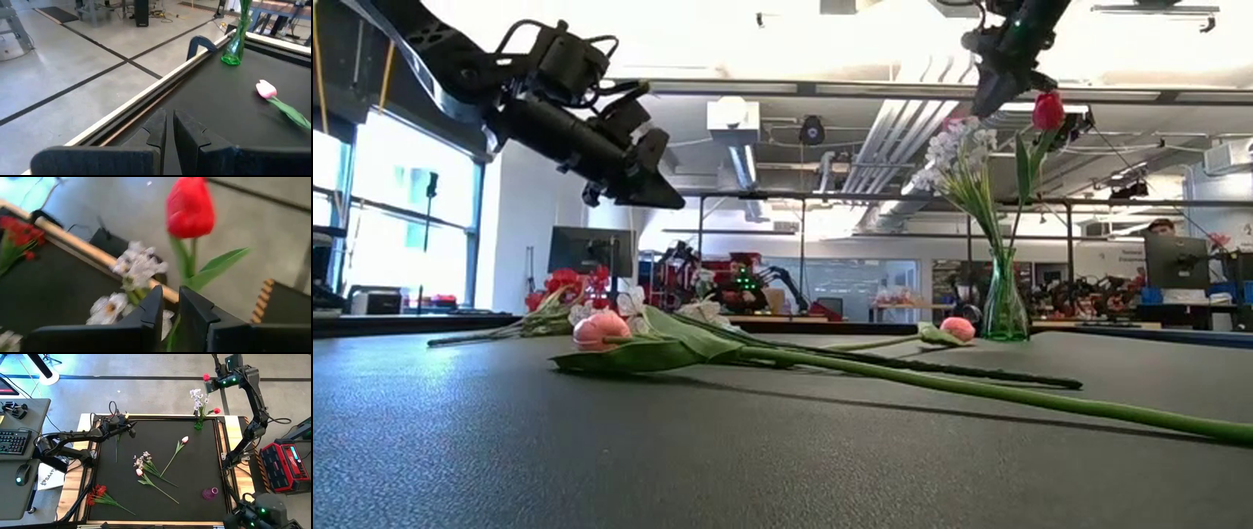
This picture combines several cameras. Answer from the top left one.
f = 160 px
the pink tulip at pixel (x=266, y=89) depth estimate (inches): 14.1
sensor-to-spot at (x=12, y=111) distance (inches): 55.6
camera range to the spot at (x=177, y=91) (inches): 14.9
